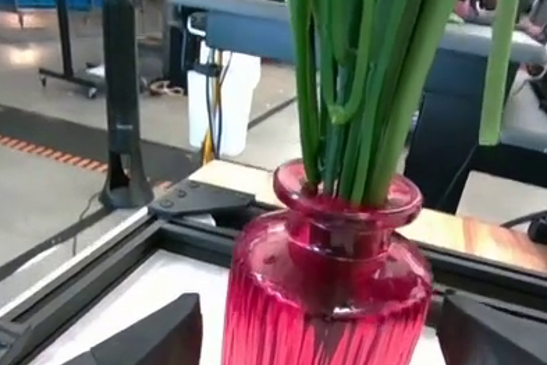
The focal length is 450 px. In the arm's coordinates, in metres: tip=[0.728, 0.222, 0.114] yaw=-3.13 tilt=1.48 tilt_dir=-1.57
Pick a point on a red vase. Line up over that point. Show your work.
Red vase: pixel (323, 333)
Spot straight below the gripper: (324, 312)
Error right in the picture ≈ -0.002 m
Error up in the picture ≈ -0.015 m
Picture right, in the arm's axes = (cos(yaw), sin(yaw)) = (cos(-3.13), sin(-3.13)) = (-1.000, -0.012)
Picture up, in the arm's axes = (-sin(yaw), cos(yaw)) = (0.012, -1.000)
Move = error right * picture right + error up * picture up = -0.002 * (-1.000, -0.012) + (-0.015) * (0.012, -1.000) = (0.002, 0.015) m
New position = tip + move = (0.728, 0.222) + (0.002, 0.015) = (0.730, 0.237) m
Length of the move = sqrt(0.002^2 + 0.015^2) = 0.015 m
Lined up to begin with (within 0.02 m)? 0.015 < 0.02, so yes
